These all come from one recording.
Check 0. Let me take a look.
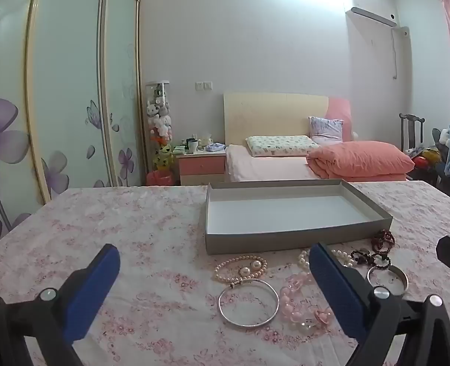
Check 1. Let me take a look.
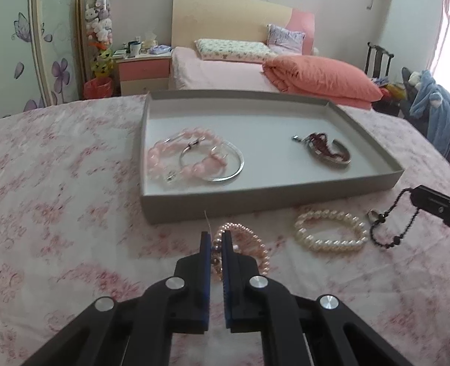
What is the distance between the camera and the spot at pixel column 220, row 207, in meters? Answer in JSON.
{"value_m": 0.19}

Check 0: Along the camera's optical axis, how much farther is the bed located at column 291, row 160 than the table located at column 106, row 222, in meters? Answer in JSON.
{"value_m": 1.54}

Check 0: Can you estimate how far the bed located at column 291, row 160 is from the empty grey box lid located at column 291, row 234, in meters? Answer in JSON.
{"value_m": 1.72}

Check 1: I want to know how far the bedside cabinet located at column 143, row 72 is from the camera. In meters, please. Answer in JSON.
{"value_m": 1.70}

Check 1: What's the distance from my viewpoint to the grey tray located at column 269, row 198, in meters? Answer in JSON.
{"value_m": 0.20}

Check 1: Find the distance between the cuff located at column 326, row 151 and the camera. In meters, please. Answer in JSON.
{"value_m": 0.29}

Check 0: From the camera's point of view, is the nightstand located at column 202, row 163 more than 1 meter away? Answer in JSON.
{"value": true}

